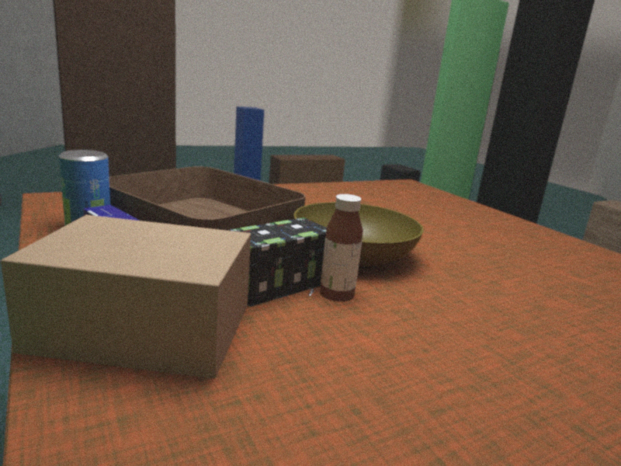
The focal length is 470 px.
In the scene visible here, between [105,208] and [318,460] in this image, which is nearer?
[318,460]

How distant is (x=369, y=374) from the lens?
0.447 m

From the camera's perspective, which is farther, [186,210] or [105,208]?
[186,210]

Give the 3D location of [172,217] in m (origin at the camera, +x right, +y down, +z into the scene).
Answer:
(-0.193, -0.022, 0.654)

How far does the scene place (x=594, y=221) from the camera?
158.4cm

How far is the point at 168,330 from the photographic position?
40.7 centimetres

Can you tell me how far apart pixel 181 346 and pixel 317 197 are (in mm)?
687

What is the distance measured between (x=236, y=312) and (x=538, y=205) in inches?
70.01

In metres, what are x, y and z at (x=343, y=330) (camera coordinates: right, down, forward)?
(0.037, 0.108, 0.520)

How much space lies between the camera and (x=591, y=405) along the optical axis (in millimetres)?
434

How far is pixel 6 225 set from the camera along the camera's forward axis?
2393 millimetres

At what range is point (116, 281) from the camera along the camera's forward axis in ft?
1.298

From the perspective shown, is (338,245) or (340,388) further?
(338,245)

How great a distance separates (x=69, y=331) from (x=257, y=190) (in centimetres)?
50.4

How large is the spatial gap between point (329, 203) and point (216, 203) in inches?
10.01

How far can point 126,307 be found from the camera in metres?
0.403

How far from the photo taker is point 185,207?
0.887m
